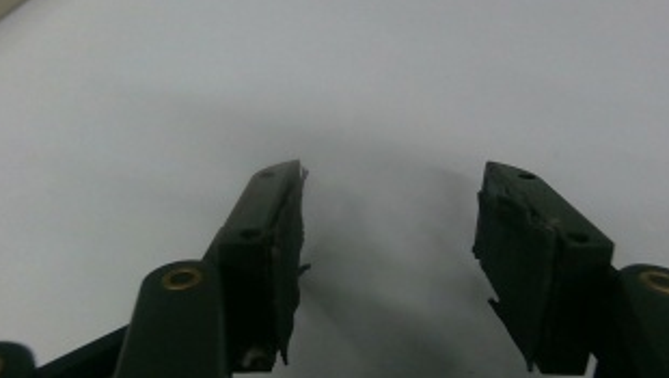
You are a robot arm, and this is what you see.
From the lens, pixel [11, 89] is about 134mm away.
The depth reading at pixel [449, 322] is 106mm.
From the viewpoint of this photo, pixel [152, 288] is 66mm away.
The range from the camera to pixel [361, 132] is 129mm.
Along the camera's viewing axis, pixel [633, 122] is 131mm out.
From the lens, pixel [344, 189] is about 121mm away.
